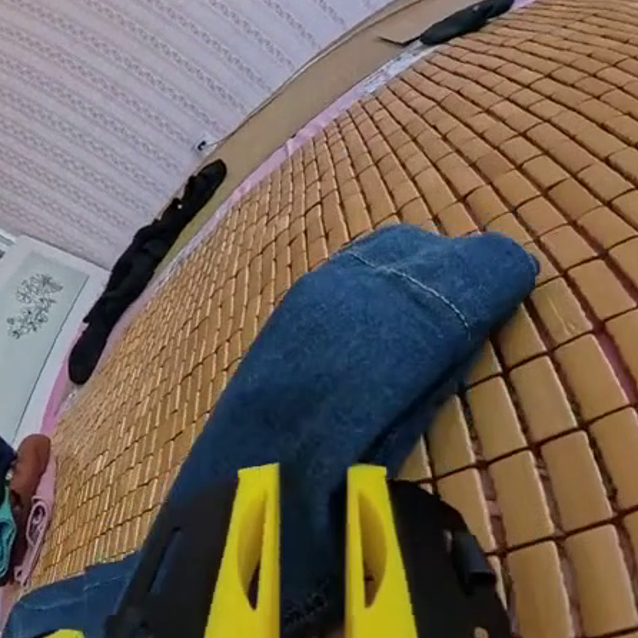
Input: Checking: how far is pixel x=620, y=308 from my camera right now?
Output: 13.5 cm
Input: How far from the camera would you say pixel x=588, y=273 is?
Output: 15.4 cm
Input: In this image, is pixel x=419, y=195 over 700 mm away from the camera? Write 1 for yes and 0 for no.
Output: 0
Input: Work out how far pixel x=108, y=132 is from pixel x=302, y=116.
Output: 101.3 cm
